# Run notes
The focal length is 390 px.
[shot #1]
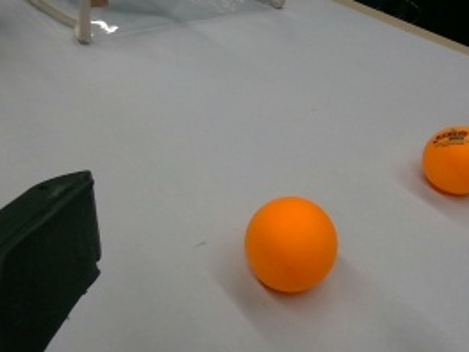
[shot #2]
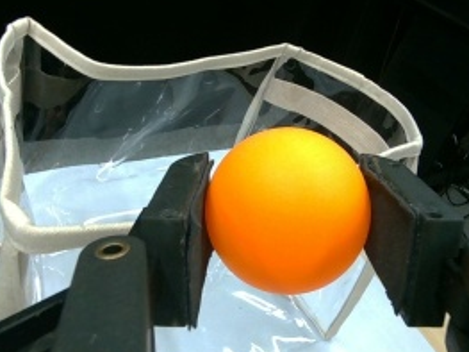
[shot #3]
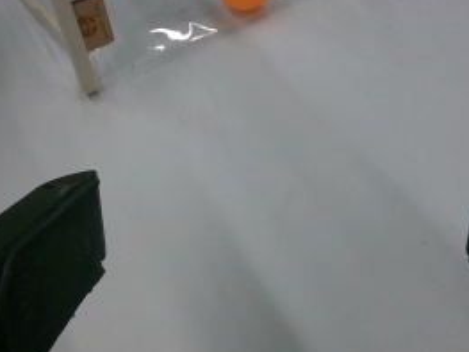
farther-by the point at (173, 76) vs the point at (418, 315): 85 millimetres
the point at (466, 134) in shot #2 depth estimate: 1629 millimetres
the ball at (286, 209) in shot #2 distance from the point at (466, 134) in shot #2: 1850 millimetres
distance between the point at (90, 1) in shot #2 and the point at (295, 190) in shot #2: 1178 millimetres
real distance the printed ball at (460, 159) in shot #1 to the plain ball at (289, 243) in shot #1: 122 millimetres
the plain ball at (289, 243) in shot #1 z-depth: 153 millimetres
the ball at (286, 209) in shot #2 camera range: 83 millimetres
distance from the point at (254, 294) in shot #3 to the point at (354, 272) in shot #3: 47 millimetres
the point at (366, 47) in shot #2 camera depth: 1288 millimetres
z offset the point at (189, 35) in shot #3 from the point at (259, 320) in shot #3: 100 millimetres
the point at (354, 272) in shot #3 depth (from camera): 179 millimetres
